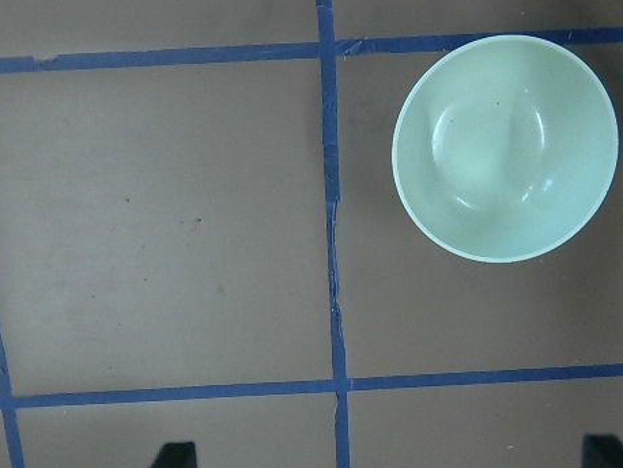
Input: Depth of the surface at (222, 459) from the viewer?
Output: 0.490 meters.
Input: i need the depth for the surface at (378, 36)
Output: 0.411 meters.
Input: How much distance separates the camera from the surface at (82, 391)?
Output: 0.478 meters.
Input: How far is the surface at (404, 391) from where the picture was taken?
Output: 0.473 meters.
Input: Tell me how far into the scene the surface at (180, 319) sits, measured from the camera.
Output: 0.462 meters.
